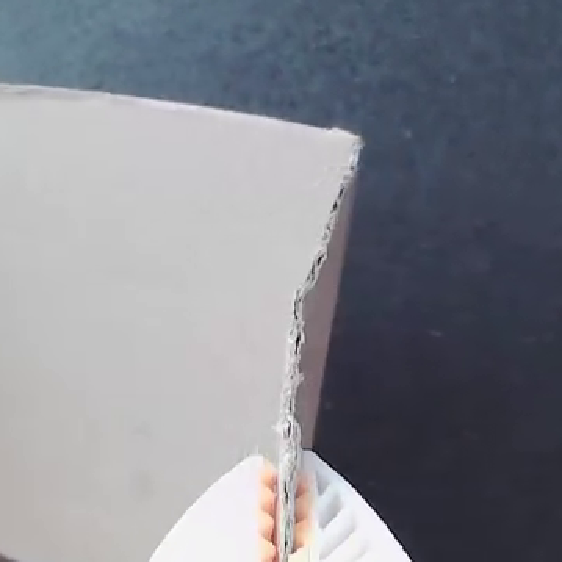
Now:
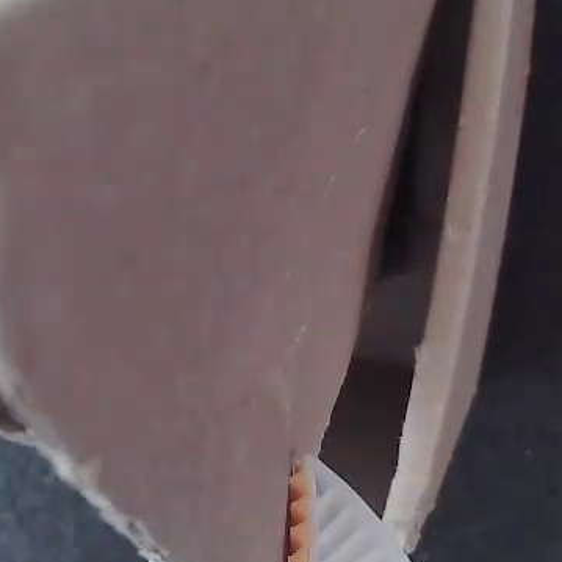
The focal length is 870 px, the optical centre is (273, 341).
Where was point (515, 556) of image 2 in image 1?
out of view
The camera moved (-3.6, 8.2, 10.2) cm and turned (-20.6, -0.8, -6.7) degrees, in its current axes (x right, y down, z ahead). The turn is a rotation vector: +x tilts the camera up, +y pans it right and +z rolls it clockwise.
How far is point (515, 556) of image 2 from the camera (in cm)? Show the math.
Match in image 1: out of view, so can't triangulate
Depth by eye ≈ 23.3 cm
